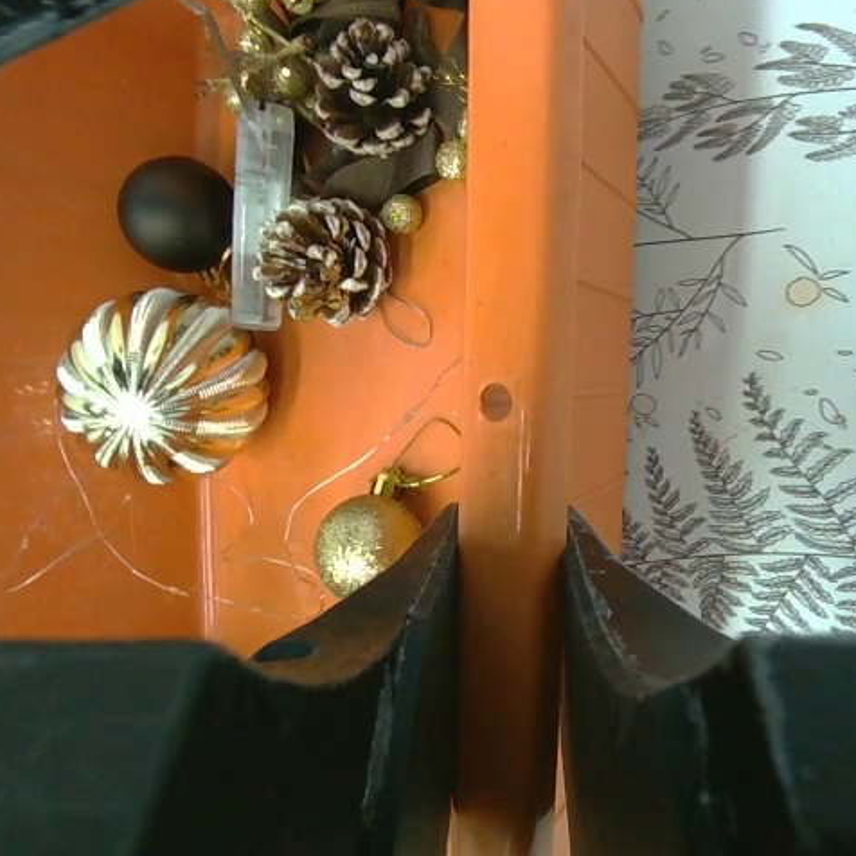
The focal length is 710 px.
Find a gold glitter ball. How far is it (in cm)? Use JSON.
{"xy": [369, 531], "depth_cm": 23.3}
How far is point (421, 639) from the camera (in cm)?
8.5
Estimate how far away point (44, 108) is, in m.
0.239
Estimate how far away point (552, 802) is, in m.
0.118
